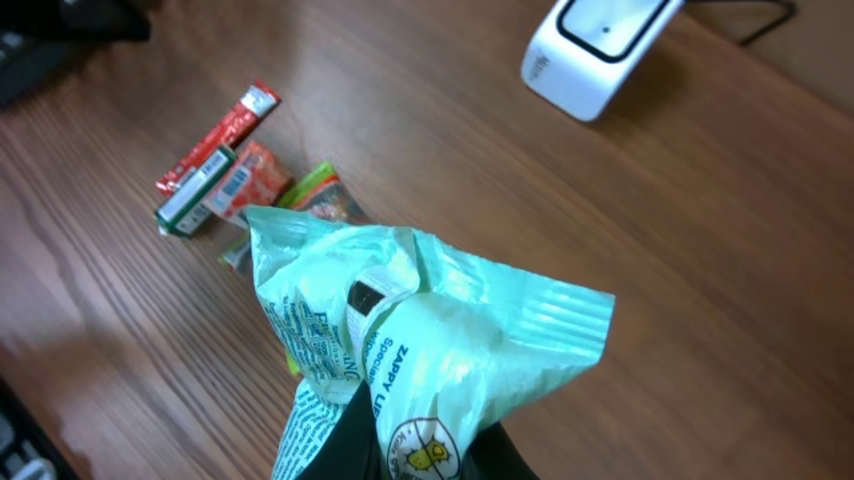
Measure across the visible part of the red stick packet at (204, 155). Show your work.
Physical size ≈ 15.2 cm
Endpoints: (167, 195), (270, 89)
Size in the image = √((270 − 167)² + (195 − 89)²) = 148 px
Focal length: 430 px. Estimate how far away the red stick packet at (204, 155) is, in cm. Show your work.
Distance = focal length × physical size / size in the image = 430 × 15.2 / 148 = 44.2 cm
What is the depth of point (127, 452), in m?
0.393
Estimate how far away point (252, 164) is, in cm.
38.7
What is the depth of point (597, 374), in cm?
37.6
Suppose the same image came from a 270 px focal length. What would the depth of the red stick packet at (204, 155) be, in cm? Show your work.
Distance = focal length × physical size / size in the image = 270 × 15.2 / 148 = 27.7 cm
